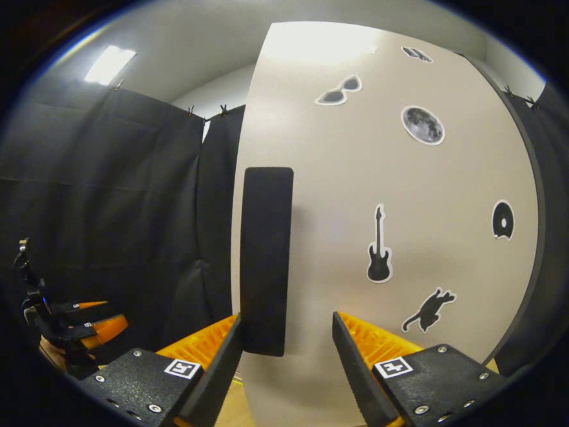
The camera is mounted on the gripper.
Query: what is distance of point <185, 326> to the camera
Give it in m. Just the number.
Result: 0.919
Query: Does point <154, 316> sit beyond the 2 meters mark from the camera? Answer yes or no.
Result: No
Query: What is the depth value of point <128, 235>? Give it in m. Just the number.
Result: 0.866
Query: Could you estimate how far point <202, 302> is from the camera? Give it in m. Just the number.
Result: 0.921
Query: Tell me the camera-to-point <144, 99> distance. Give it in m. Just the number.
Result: 0.843
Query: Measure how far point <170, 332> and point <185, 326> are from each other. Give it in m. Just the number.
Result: 0.117
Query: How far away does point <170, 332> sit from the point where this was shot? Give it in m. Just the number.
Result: 0.866
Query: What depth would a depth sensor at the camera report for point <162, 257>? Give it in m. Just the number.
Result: 0.936
